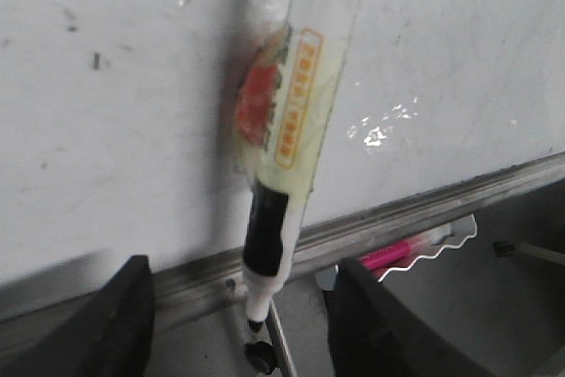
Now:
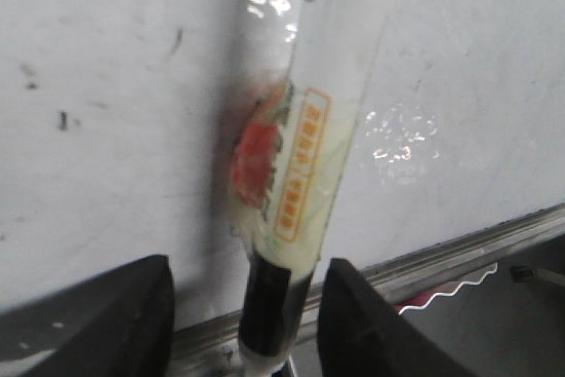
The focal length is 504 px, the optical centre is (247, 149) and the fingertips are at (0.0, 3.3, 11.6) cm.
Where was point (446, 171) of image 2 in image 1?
[424, 122]
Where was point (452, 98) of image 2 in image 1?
[428, 53]
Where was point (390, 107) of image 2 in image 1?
[373, 59]
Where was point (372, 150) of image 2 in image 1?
[357, 99]
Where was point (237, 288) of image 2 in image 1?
[239, 224]
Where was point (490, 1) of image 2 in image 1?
out of view
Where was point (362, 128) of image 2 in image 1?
[348, 78]
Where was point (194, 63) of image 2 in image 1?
[205, 13]
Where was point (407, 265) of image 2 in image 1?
[390, 213]
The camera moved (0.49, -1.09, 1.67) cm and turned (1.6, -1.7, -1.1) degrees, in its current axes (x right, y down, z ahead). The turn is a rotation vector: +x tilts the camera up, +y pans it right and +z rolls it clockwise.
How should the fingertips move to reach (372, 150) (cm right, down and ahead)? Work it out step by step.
Match in image 1: (357, 99)
Lens distortion: small
With the camera's turn undone = (357, 99) rotated by (-1.6, 1.7, 1.1) degrees = (373, 115)
Shift in y = 115 − 150 = -35 px
Pixels from centre = 115 − 149 = -34 px
Depth = (focal length × move down − pixels from centre × move ahead) / shift = (504 × (-1.09) − (-34) × 1.67) / (-35) = (-549.36 − (-56.78)) / (-35) = -492.58 / (-35) = 14.1 cm
Right of the camera = (x − centre x) × depth / focal length = (372 − 247) × 14.1 / 504 = 3.5 cm
Down from the camera = (y − centre y) × depth / focal length = (150 − 149) × 14.1 / 504 = 0.0 cm
From the fingertips = (right, down, depth) − fingertips = (3.5, 0.0, 14.1) − (0.0, 3.3, 11.6) = (3.5, -3.3, 2.5) cm
Would closing now pinch that exact spot? no
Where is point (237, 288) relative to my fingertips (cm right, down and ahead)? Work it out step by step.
Match in image 1: (239, 224)
Lens distortion: small
With the camera's turn undone = (239, 224) rotated by (-1.6, 1.7, 1.1) degrees = (252, 238)
Shift in y = 238 − 288 = -50 px
Pixels from centre = 238 − 149 = 89 px
Depth = (focal length × move down − pixels from centre × move ahead) / shift = (504 × (-1.09) − 89 × 1.67) / (-50) = (-549.36 − 148.63) / (-50) = -697.99 / (-50) = 14.0 cm
Right of the camera = (x − centre x) × depth / focal length = (237 − 247) × 14.0 / 504 = -0.3 cm
Down from the camera = (y − centre y) × depth / focal length = (288 − 149) × 14.0 / 504 = 3.9 cm
From the fingertips = (right, down, depth) − fingertips = (-0.3, 3.9, 14.0) − (0.0, 3.3, 11.6) = (-0.3, 0.6, 2.4) cm
Would closing now pinch that exact spot? no
